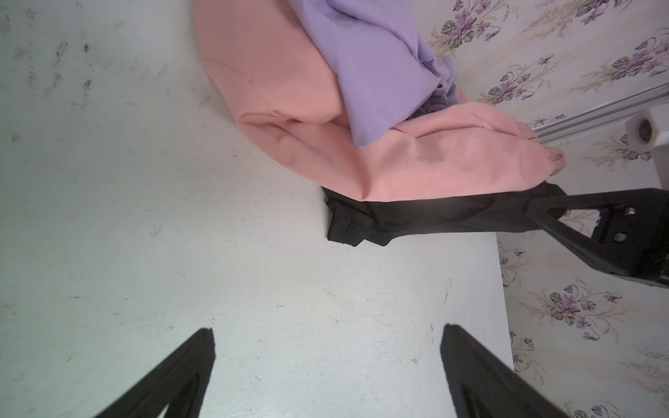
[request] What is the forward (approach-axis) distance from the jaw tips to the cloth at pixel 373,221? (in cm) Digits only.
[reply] 19.4
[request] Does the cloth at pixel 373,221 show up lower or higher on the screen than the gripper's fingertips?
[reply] higher
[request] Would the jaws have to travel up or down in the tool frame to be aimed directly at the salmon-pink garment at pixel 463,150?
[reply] up
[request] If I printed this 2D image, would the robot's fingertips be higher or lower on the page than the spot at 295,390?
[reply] higher
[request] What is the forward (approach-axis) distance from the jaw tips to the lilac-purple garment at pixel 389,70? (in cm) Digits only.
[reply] 15.2
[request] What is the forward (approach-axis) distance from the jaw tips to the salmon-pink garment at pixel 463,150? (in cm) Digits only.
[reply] 14.2
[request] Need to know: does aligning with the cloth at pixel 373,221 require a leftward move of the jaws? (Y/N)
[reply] N
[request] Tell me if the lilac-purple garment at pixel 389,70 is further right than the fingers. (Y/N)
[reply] Y
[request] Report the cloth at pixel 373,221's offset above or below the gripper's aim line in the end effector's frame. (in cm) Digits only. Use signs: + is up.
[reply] -6.1
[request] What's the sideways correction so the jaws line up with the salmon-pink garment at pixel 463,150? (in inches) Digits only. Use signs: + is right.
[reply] +4.7
